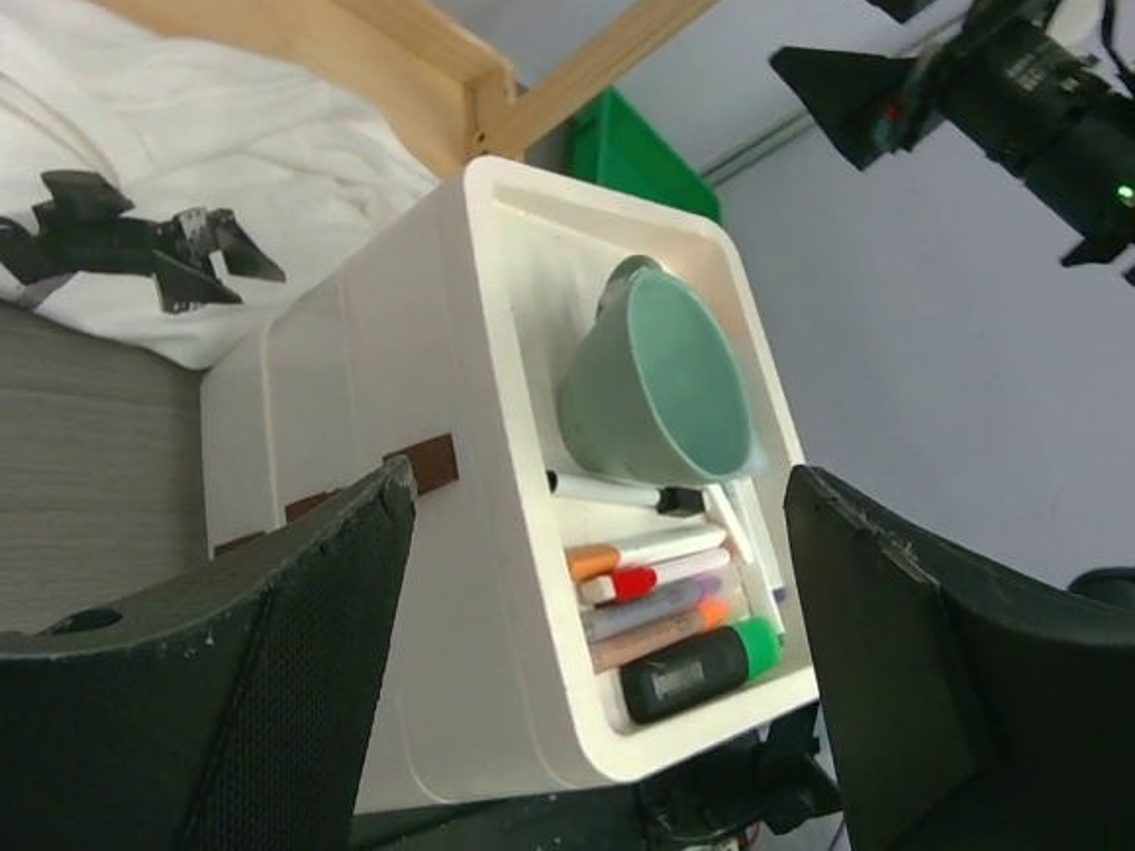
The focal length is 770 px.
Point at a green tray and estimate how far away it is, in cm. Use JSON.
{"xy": [659, 183], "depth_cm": 106.0}
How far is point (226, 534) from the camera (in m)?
0.42
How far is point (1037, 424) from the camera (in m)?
0.85
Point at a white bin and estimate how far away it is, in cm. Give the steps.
Pixel: (447, 330)
Edge pixels: (413, 209), (598, 784)
Apparent size = √((598 - 413)² + (784 - 209)²) = 604 px
Real size ≈ 25.3 cm
Distance = focal length × real size / apparent size = 770 × 25.3 / 604 = 32.3 cm
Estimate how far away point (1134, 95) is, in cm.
34.9
